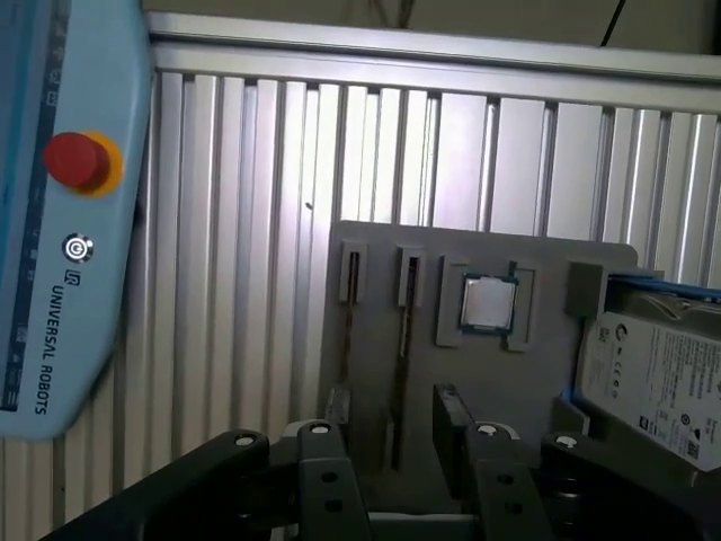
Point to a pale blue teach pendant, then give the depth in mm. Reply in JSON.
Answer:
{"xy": [68, 225], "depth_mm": 255}

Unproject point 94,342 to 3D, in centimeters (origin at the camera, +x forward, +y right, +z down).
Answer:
(26.3, -15.9, 4.0)

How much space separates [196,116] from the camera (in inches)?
11.27

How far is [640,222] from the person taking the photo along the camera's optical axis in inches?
11.89

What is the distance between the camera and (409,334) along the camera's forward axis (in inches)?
11.46

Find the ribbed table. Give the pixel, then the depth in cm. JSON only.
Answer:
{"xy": [248, 225], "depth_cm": 29.4}

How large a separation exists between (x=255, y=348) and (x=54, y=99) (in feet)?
0.618

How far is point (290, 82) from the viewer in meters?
0.287

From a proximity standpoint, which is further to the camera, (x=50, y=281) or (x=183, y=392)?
(x=183, y=392)

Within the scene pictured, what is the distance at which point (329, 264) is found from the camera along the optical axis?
0.293m

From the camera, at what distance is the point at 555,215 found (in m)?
0.300

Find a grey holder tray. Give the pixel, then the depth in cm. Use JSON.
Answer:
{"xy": [542, 373], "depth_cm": 30.0}

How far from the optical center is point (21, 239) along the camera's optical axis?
0.259m

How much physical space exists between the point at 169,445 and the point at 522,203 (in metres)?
0.290

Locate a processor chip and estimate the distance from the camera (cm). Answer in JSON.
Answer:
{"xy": [490, 301], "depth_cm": 28.3}

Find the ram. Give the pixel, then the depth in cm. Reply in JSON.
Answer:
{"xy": [397, 378], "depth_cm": 29.5}

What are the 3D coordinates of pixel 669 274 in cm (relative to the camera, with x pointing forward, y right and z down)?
(30.5, 21.4, -0.1)

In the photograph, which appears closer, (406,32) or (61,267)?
(61,267)

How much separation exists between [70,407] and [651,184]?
15.82 inches

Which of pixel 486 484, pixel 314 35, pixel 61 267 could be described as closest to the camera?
pixel 486 484

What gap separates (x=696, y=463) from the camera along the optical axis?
19.8cm
